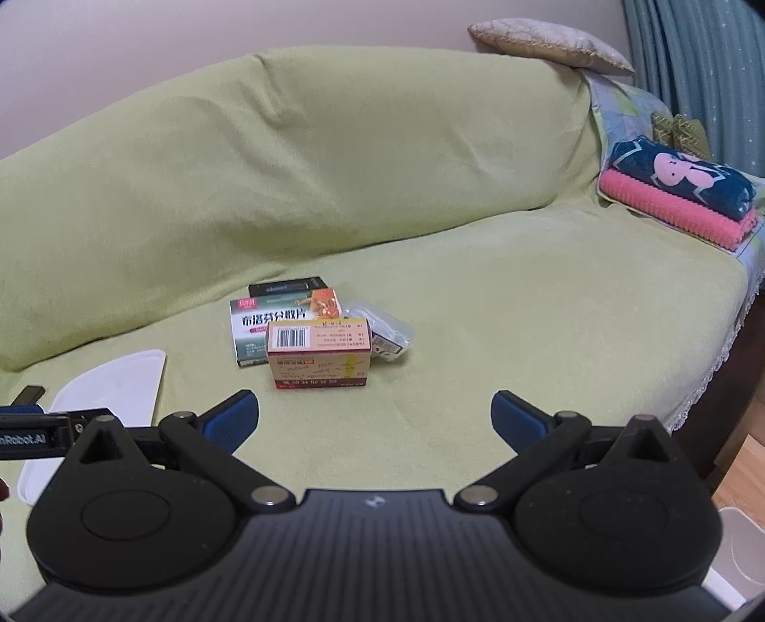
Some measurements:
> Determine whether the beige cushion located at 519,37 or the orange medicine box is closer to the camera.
the orange medicine box
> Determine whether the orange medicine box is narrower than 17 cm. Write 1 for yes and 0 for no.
1
